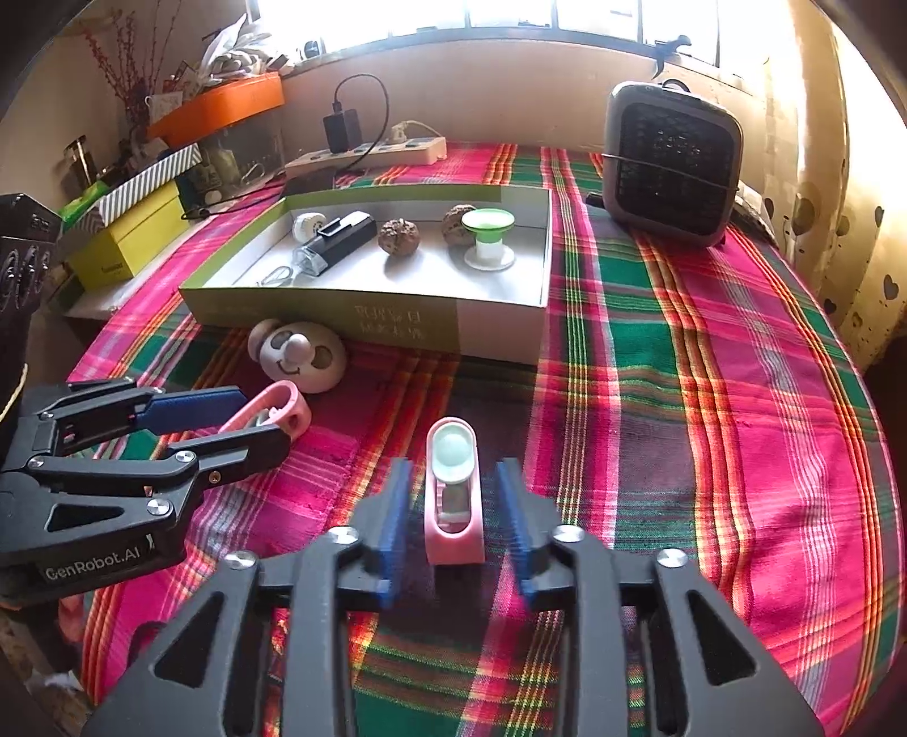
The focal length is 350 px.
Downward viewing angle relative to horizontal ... 49 degrees
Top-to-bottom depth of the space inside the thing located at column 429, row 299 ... 1.4 in
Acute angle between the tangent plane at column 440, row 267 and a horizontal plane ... 1 degree
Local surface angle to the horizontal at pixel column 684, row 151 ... 83 degrees
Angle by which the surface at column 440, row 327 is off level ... 89 degrees
